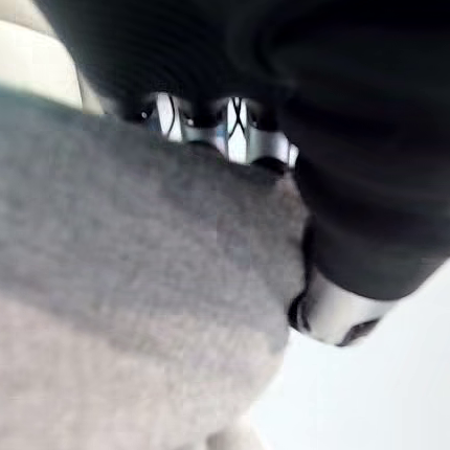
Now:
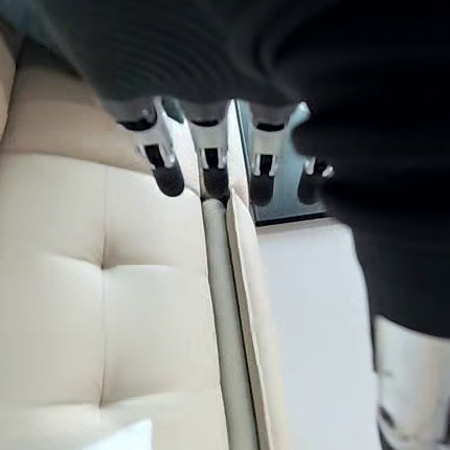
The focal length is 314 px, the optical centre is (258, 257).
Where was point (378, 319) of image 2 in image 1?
on the gripper
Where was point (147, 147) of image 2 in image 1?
on the gripper
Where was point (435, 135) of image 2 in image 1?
on the gripper
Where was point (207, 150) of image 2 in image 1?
on the gripper
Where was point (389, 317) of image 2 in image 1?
on the gripper
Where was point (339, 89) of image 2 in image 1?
on the gripper
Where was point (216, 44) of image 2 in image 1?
on the gripper
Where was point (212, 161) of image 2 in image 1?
on the gripper
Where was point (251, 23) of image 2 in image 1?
on the gripper
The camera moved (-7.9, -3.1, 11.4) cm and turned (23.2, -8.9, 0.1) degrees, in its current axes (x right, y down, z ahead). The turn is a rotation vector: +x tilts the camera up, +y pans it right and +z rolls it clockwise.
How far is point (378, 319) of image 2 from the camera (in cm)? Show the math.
In image 1: it moves with the camera, so can't triangulate
Depth by eye ≈ 6.7 cm
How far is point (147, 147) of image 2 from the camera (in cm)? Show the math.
In image 1: it moves with the camera, so can't triangulate
Depth by eye ≈ 12.5 cm
